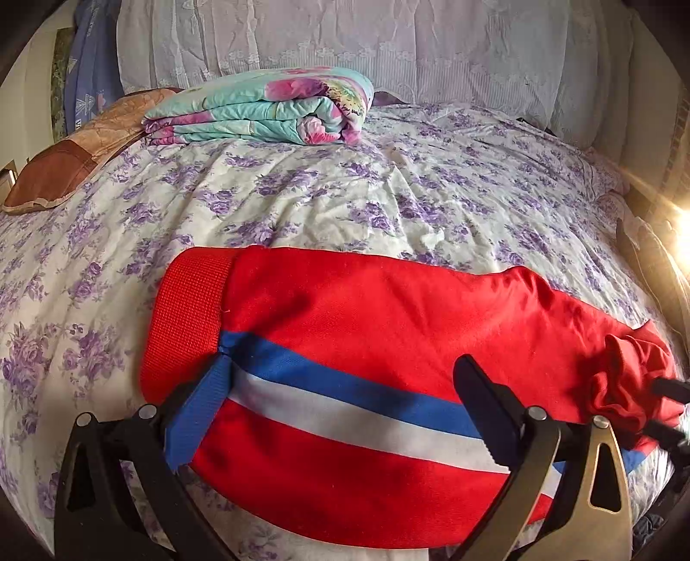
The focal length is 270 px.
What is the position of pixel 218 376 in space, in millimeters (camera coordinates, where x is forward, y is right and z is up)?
(92, -49, -37)

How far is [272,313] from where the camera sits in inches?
4.18

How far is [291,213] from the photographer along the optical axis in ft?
0.72

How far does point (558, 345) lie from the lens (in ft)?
0.51

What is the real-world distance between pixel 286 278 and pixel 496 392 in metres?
0.10

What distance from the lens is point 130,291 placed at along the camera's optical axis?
0.14 metres

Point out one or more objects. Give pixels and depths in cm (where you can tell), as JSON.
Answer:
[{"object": "blue ribbed cuff", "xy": [199, 406], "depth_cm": 7.8}, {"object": "brown pillow", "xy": [65, 168]}, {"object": "bed sheet", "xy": [345, 193], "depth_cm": 25.3}, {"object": "folded floral quilt", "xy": [268, 107], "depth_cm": 34.9}]

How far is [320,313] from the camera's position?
0.11 m

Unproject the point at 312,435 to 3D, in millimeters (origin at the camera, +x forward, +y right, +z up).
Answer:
(94, -12, -61)

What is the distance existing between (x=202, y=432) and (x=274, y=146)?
38.8 cm

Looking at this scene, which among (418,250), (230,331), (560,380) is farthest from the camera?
(418,250)

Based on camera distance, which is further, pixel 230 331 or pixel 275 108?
pixel 275 108

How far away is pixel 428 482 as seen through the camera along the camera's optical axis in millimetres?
80

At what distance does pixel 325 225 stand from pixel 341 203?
42 mm

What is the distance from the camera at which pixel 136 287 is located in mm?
145

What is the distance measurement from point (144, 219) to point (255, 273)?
19.0 cm

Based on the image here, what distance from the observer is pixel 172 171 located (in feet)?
0.91

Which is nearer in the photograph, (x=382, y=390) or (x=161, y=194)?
(x=382, y=390)
